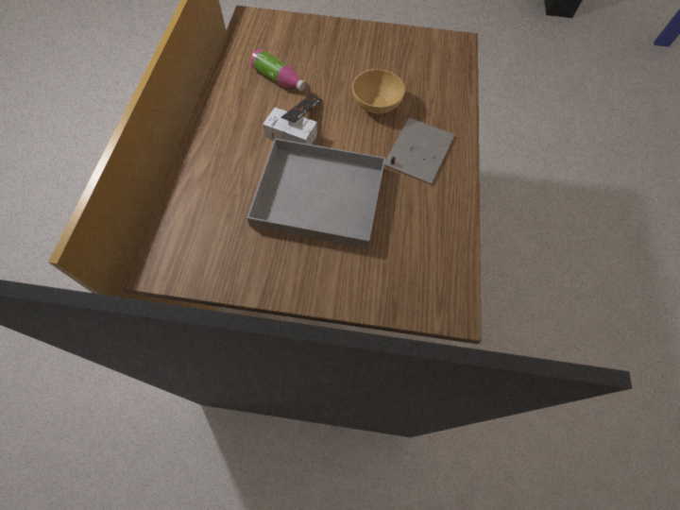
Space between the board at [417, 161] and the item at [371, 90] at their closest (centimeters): 5 centimetres
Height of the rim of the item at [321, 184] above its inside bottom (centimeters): 4 centimetres
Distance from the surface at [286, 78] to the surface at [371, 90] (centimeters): 27 centimetres
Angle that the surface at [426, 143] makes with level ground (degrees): 0 deg
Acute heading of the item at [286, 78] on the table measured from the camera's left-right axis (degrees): 38 deg
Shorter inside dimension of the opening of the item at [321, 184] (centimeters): 27 centimetres
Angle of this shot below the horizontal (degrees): 64 deg
